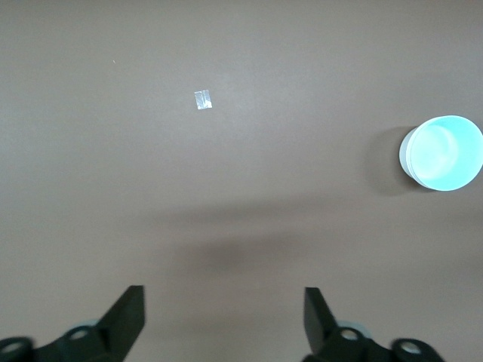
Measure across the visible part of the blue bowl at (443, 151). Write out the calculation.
True span: about 11.6 cm
Opposite edges: (440, 117), (440, 191)
Apparent span = 191 - 117 = 74 px
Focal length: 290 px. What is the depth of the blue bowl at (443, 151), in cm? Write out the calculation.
Depth = focal length * true span / apparent span = 290 * 11.6 / 74 = 45.5 cm
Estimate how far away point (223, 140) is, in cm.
50.2
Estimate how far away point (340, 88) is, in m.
0.49
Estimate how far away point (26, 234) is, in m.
0.53
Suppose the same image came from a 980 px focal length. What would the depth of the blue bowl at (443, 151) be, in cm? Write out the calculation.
Depth = focal length * true span / apparent span = 980 * 11.6 / 74 = 153.6 cm
